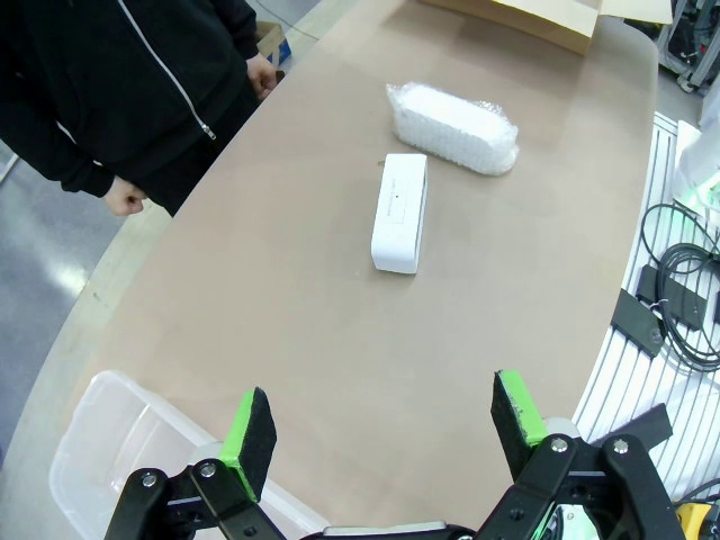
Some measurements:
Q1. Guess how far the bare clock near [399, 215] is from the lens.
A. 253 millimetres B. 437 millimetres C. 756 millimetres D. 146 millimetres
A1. B

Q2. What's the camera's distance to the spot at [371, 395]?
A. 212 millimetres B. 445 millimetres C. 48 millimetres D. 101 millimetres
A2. B

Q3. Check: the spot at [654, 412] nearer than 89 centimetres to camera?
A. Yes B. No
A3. A

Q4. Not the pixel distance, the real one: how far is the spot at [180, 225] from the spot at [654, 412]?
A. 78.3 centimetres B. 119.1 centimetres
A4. A

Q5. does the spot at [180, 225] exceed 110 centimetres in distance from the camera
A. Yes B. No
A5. B

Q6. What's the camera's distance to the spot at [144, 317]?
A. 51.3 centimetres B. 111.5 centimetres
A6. A

